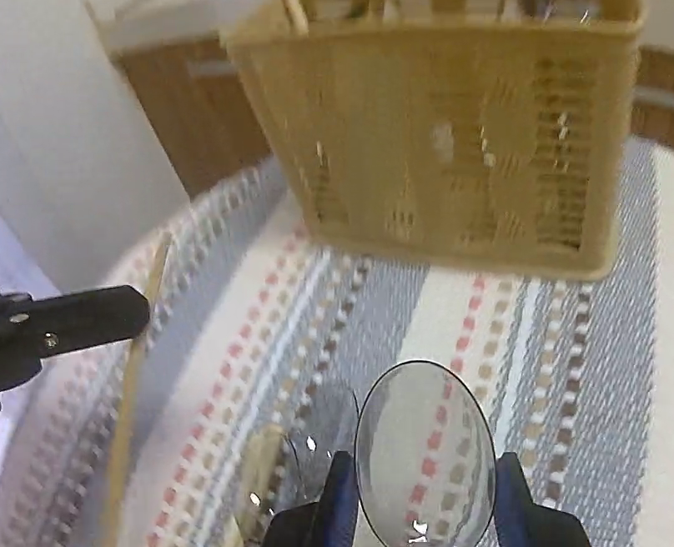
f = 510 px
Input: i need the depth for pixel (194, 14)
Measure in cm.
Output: ~50.0 cm.
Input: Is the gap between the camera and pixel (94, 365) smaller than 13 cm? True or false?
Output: False.
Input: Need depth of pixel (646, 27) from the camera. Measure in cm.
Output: ~28.8 cm.
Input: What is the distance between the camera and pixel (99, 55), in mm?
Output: ~603 mm.
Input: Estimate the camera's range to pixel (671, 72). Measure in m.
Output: ~0.306 m.
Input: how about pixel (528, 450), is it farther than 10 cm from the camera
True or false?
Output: True.
